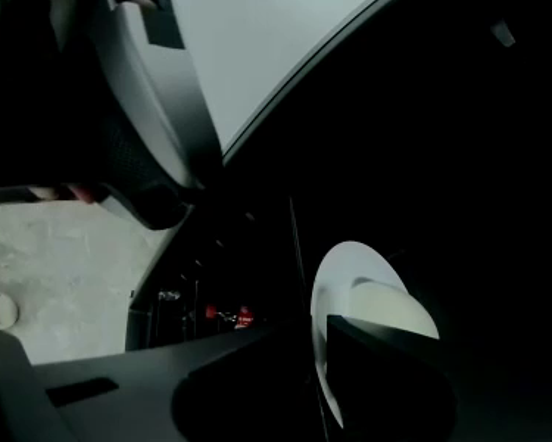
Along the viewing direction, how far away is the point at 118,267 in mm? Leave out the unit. 604
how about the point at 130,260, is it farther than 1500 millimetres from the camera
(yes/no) no
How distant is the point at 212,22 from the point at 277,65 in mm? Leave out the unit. 144
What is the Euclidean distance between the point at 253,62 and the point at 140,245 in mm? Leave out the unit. 607
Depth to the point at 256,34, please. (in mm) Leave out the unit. 335
